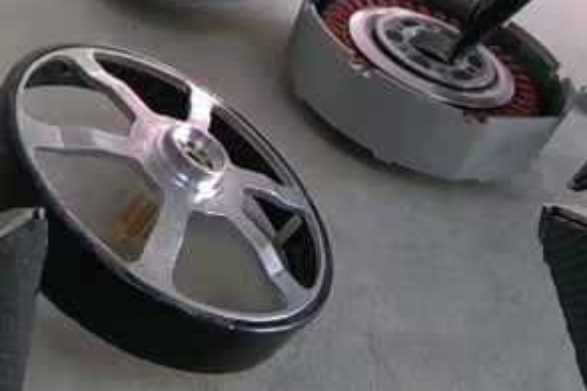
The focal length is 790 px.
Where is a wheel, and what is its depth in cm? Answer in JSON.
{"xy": [134, 268], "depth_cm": 13.8}
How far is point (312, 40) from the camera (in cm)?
25.4
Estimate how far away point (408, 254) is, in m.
0.211
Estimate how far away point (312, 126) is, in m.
0.246
